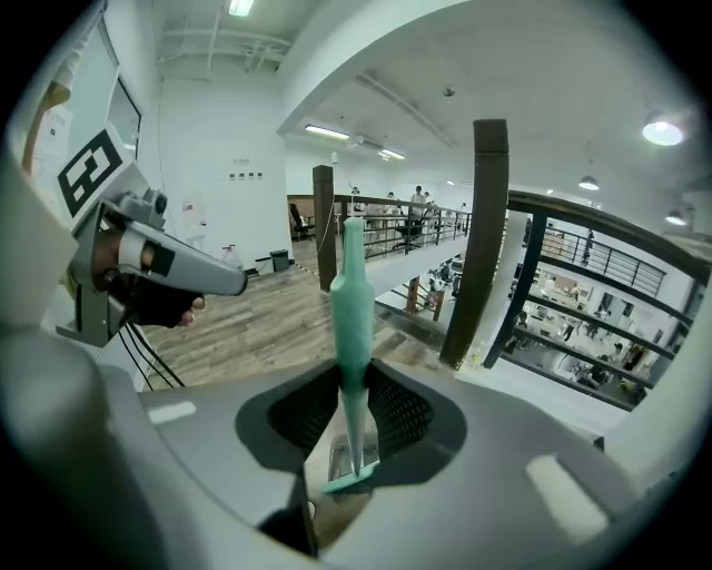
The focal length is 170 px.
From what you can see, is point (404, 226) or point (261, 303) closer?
point (261, 303)

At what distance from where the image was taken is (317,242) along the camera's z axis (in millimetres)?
1696

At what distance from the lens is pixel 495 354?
69.6 cm

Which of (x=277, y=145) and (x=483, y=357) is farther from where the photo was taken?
(x=277, y=145)

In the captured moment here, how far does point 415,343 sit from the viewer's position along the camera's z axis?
1107 mm

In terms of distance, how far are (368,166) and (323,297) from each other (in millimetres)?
5811

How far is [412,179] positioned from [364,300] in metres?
7.218

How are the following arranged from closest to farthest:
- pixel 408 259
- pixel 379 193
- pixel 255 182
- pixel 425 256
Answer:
pixel 255 182, pixel 408 259, pixel 425 256, pixel 379 193

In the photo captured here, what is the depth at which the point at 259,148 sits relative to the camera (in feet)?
6.200

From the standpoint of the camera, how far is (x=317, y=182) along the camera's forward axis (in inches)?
56.96

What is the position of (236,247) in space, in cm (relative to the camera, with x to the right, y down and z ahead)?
(-170.5, -43.6, 209.1)

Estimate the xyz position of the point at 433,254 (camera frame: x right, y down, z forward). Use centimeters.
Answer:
(164.2, -50.8, 337.8)

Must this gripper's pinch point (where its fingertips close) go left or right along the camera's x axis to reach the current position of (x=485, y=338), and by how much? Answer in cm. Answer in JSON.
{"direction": "right", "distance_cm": 75.4}

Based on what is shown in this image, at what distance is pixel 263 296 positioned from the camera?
177.2 cm

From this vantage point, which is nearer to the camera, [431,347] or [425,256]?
[431,347]

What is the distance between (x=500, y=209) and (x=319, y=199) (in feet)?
4.654

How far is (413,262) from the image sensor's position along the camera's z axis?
2.877 meters

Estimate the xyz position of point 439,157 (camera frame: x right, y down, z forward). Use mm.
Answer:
(2986, -4296, 4874)

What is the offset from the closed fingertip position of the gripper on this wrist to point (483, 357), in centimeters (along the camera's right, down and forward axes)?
(69.6, 37.8, 62.7)

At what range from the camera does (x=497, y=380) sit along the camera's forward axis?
0.647 metres

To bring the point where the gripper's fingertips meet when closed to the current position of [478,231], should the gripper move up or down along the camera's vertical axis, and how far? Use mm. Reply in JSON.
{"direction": "up", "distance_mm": 260}

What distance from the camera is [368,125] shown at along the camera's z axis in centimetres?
373.4

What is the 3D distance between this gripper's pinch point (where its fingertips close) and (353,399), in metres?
0.036

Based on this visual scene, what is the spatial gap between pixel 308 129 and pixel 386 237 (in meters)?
3.234

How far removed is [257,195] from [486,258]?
274.2 cm

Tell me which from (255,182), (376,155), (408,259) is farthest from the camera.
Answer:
(376,155)

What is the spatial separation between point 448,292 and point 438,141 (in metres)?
5.703
